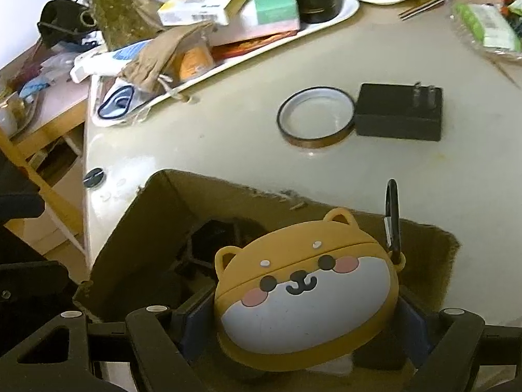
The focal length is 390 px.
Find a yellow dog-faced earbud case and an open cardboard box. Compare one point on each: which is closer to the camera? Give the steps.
Yellow dog-faced earbud case: pixel (305, 301), depth ≈ 10.8 cm
Open cardboard box: pixel (125, 255), depth ≈ 28.1 cm
Compare the depths: 10.8 < 28.1
Closer to the camera: yellow dog-faced earbud case
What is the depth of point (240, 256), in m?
0.125
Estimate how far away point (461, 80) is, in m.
0.414
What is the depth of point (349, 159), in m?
0.372
